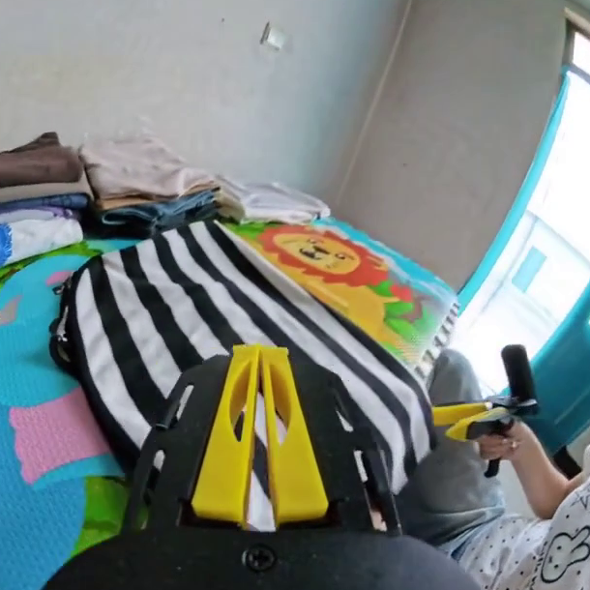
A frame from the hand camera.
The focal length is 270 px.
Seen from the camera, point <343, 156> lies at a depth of 1904 mm.
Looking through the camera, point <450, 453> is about 487 mm away.
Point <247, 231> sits 814 mm from the camera.
